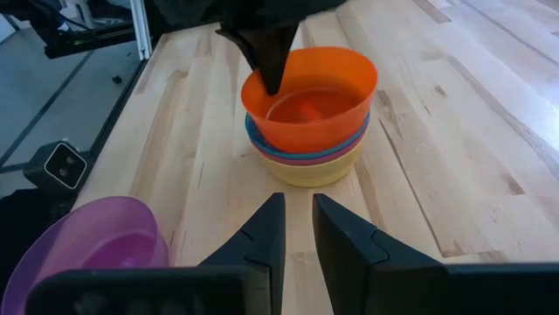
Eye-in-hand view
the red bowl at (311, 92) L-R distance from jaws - 0.8 in right
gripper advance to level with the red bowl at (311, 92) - 7.7 in
